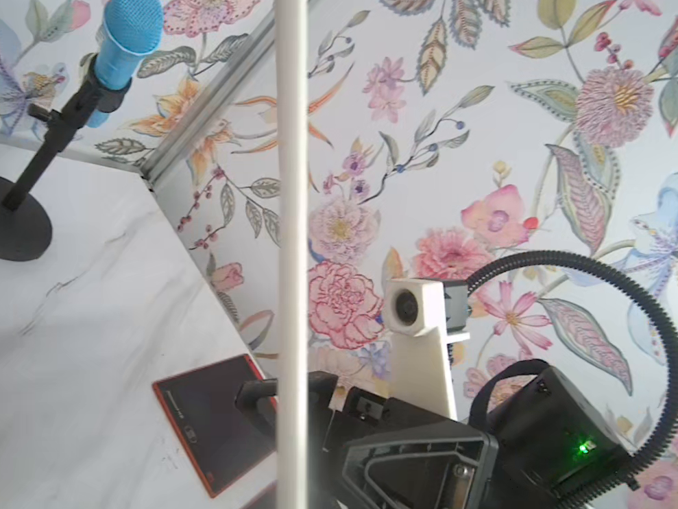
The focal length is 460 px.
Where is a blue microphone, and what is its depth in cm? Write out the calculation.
Position in the image: (131, 19)
Edge pixels: (102, 32), (159, 43)
Apparent size = √((159 − 102)² + (43 − 32)²) = 58 px
Actual size ≈ 4.7 cm
Distance = focal length × actual size / apparent size = 460 × 4.7 / 58 = 37.3 cm
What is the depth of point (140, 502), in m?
0.45
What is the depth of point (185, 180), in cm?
90.4
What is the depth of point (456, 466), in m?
0.21
